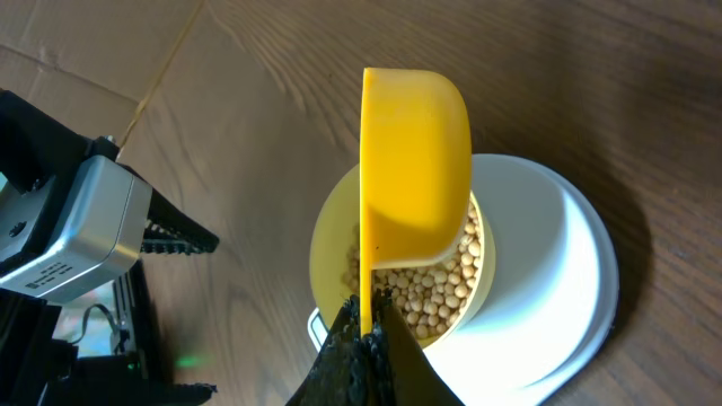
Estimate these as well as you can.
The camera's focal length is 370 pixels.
<question>Which sits closer to the camera, point 446,169 or the bowl at 333,254, in this frame?</question>
<answer>The nearer one is point 446,169.</answer>
<question>Which sits closer to the camera, the bright yellow scoop at 412,158 or point 67,19, in this frame?</question>
<answer>The nearer one is the bright yellow scoop at 412,158.</answer>
<question>Which sits closer to the camera, point 640,115 or point 94,327, in this frame?</question>
<answer>The nearer one is point 640,115.</answer>
<question>Is point 685,224 nearer than 40 cm to the camera or not? Answer yes or no.</question>
<answer>yes</answer>
<question>Taking depth into account, what's the distance between the bowl at 333,254 and point 446,169? Use cm.</question>
<answer>16.5 cm or so.</answer>
<question>For this image, determine the depth of point 342,191. Use cm.</question>
<answer>That's 24.6 cm.</answer>
<question>depth of point 595,384
Use cm.</question>
<answer>19.8 cm, roughly.</answer>
